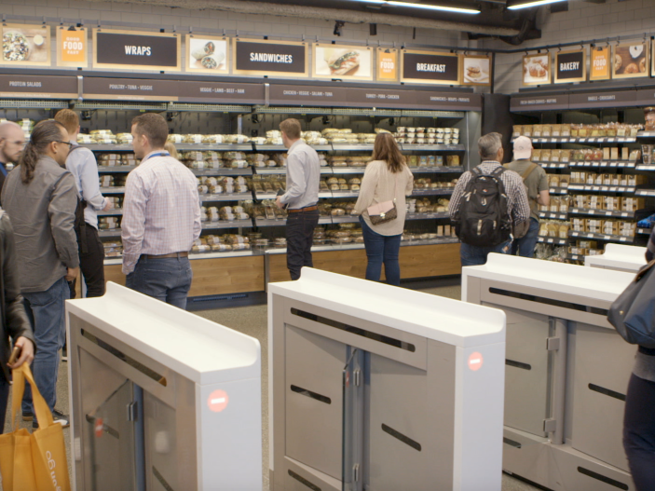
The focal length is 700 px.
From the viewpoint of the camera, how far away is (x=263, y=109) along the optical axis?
24.9ft

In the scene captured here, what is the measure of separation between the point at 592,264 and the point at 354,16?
5.76 metres

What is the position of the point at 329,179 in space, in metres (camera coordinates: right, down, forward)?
(0.02, -0.76, 8.09)

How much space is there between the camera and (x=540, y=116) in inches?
364

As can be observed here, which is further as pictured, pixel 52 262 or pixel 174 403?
pixel 52 262

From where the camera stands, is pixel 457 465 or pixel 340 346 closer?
pixel 457 465

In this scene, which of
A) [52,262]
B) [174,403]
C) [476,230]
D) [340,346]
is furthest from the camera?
[476,230]

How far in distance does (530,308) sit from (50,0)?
22.1ft

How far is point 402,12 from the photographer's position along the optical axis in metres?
8.73

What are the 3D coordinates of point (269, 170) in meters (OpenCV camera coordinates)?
(-0.62, -0.79, 7.49)

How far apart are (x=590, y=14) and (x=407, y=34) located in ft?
7.83

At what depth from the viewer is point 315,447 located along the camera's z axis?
2.86 metres

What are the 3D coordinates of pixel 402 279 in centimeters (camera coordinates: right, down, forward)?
(88, 41, 831)

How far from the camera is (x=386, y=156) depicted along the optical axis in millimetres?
6097

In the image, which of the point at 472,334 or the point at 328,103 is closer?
the point at 472,334

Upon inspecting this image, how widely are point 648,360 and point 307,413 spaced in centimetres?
130

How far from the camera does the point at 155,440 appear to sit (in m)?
2.18

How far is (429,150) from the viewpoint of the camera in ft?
29.0

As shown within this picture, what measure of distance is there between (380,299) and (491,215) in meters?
2.49

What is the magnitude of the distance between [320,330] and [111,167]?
15.6 ft

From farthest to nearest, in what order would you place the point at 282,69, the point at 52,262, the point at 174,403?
1. the point at 282,69
2. the point at 52,262
3. the point at 174,403

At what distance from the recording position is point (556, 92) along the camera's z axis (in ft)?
27.3

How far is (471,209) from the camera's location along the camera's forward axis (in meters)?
4.97
